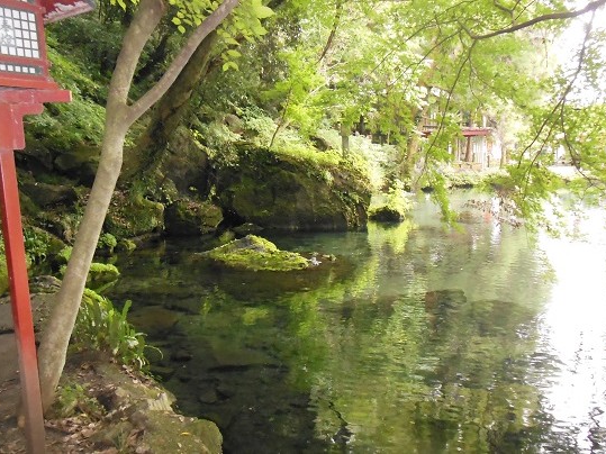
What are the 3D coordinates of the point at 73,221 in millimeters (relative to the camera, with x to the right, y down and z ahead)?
(-6541, -144, 14666)

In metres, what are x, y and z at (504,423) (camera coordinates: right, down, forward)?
(2.43, 2.37, 6.22)

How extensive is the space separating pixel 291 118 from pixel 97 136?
790cm

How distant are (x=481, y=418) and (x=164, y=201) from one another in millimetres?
14831

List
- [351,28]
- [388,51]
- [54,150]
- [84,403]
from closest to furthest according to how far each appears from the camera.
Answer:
[84,403] < [388,51] < [54,150] < [351,28]

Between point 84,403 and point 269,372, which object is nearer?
point 84,403

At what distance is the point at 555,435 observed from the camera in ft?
19.6

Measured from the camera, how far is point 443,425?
6115mm

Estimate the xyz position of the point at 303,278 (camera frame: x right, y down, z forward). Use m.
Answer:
(0.00, 1.30, 13.09)

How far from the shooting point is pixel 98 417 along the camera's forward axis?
193 inches

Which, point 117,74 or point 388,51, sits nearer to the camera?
point 117,74

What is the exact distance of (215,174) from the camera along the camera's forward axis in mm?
20130

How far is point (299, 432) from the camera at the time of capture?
595 cm

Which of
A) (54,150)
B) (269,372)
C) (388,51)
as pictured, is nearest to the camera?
(269,372)

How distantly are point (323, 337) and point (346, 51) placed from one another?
16185 millimetres

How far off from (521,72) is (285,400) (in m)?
5.95

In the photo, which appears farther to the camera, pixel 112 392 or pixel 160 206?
pixel 160 206

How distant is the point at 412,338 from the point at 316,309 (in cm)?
230

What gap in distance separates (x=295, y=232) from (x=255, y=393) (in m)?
13.3

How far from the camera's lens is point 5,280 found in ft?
30.0

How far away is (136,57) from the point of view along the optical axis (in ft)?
14.6

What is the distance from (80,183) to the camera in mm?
16024

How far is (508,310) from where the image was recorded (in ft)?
35.3
